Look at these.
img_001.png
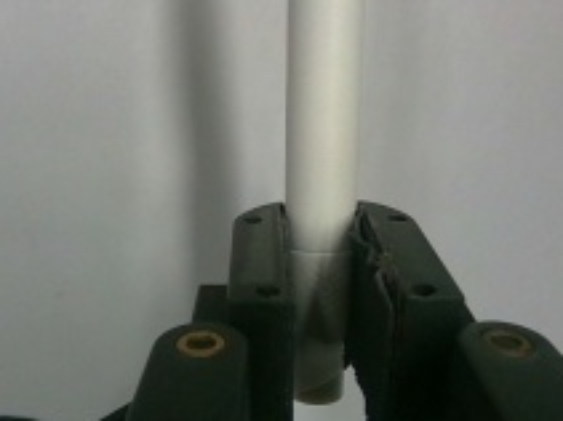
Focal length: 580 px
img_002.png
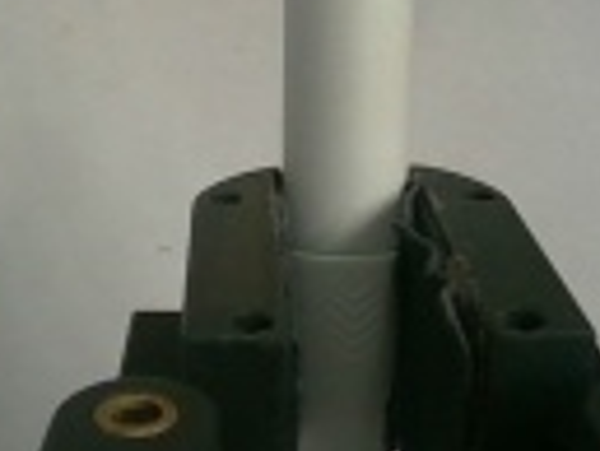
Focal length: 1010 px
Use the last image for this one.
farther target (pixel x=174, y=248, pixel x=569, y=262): Pixel x=569, y=262.
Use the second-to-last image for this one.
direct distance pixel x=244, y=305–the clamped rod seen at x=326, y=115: 1.2 inches.
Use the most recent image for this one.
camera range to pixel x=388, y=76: 3.4 inches.
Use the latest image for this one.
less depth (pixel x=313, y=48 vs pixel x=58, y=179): Pixel x=313, y=48.
